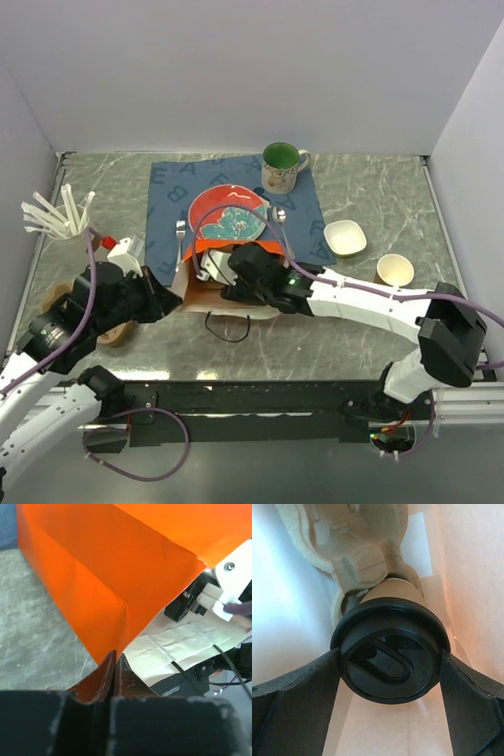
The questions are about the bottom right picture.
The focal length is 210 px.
Query: What's the range from the camera to the pulp cup carrier @ [356, 540]?
Result: 7.8 inches
Query: From where the camera is, is point [365, 695] the more distant one compared to point [460, 688]? Yes or no?
Result: Yes
Query: closest to cam between the takeout coffee @ [390, 661] and point [332, 553]?
Result: The takeout coffee @ [390, 661]
Query: Report the depth value at point [361, 677].
Result: 5.8 inches
Query: Need depth of point [334, 641] from the camera.
Result: 5.7 inches
Query: How much is the distance from the pulp cup carrier @ [356, 540] to the takeout coffee @ [390, 661]?
Result: 5.0 inches
Query: How far is point [500, 694] from where the picture was taken?
Result: 2.7 inches
Query: Tell me the distance from the viewpoint to point [383, 641].
Result: 5.3 inches
